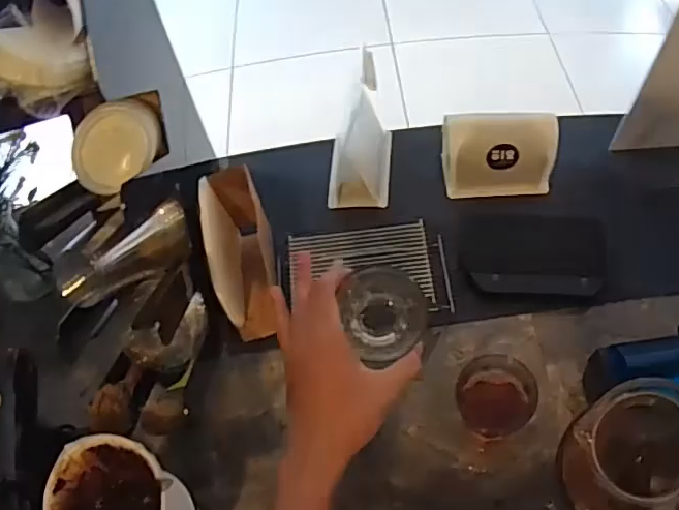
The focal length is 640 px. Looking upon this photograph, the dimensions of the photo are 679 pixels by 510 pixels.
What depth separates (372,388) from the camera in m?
0.475

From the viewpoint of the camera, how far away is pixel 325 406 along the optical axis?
45.3 cm

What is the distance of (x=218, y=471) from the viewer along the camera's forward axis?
663mm

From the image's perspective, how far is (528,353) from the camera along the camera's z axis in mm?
670

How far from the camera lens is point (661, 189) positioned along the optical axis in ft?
2.592

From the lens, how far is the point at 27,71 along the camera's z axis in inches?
16.65

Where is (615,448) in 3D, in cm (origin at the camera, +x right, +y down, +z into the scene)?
(21.8, 14.9, 45.3)

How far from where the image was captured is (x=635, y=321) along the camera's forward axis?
67.8 centimetres

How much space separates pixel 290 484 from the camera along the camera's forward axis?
1.455ft

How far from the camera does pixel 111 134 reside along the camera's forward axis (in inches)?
23.15
